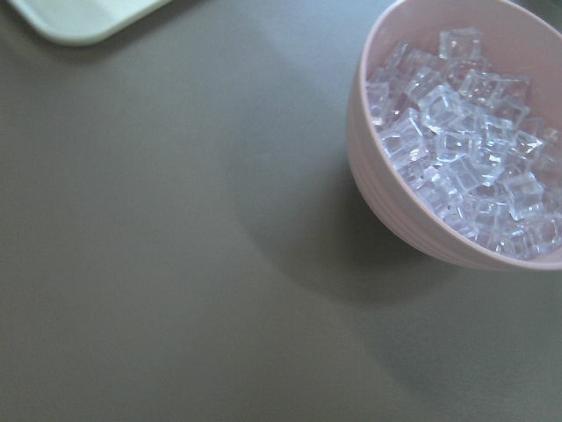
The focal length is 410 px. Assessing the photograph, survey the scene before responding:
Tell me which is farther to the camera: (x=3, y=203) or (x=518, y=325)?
(x=518, y=325)

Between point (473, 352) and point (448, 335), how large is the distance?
1.02 inches

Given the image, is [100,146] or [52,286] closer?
[52,286]

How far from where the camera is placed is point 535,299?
1.135ft

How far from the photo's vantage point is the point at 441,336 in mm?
310

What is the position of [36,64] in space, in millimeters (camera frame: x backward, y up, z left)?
(-253, 92, 152)

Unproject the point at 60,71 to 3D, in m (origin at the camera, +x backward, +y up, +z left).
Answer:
(-0.257, 0.089, 0.139)

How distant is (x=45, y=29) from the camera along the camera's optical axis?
0.833 ft

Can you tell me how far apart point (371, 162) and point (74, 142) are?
0.180 metres

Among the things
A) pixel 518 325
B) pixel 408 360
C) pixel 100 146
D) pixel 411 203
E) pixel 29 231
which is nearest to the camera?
pixel 411 203

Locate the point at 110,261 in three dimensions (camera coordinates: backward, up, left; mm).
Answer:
(-246, -29, 103)

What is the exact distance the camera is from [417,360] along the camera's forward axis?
299 mm

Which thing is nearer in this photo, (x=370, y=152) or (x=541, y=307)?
(x=370, y=152)

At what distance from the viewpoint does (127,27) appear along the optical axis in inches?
10.93

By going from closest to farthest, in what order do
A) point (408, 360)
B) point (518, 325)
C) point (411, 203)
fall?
point (411, 203) → point (408, 360) → point (518, 325)

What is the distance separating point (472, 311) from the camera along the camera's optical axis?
32.4 cm

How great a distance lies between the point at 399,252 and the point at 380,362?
8.2 cm

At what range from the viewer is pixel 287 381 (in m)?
0.265

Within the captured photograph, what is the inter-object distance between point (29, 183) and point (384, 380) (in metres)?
0.263

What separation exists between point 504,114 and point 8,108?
334 mm

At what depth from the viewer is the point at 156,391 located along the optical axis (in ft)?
0.787

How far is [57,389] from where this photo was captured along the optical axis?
0.736 feet

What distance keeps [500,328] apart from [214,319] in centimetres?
23.2
